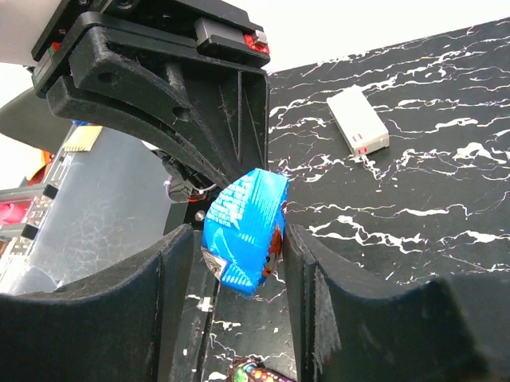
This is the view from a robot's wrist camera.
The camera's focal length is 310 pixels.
Wider than 0.018 m? I mean the blue packet at (245,220).

Yes.

How far from the camera would you say the blue packet at (245,220) is?

0.119 m.

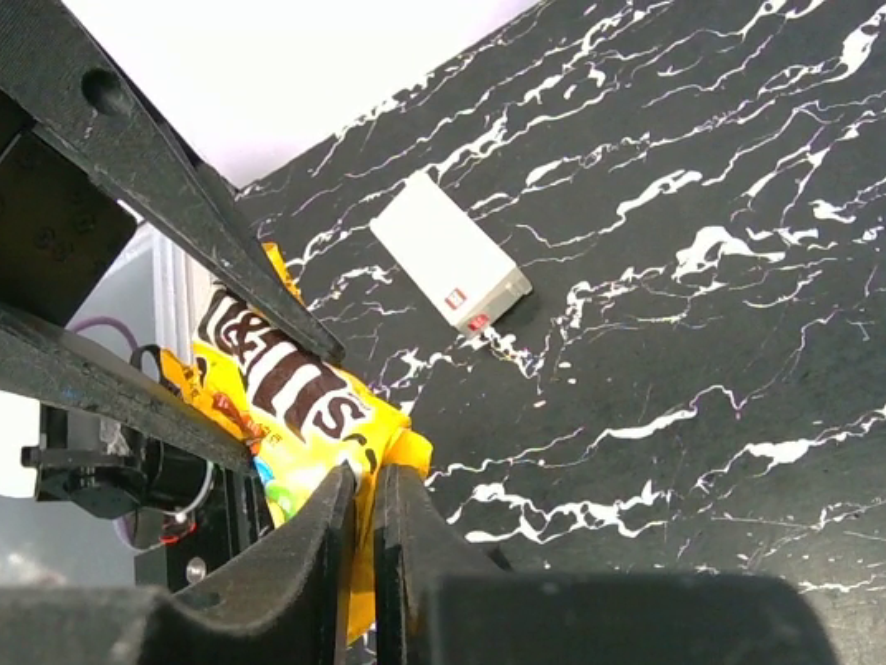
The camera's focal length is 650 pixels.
Wider than 0.1 m? I mean the white box at (473,282).

No.

How far from the camera would you say the white box at (473,282) is?

0.413 m.

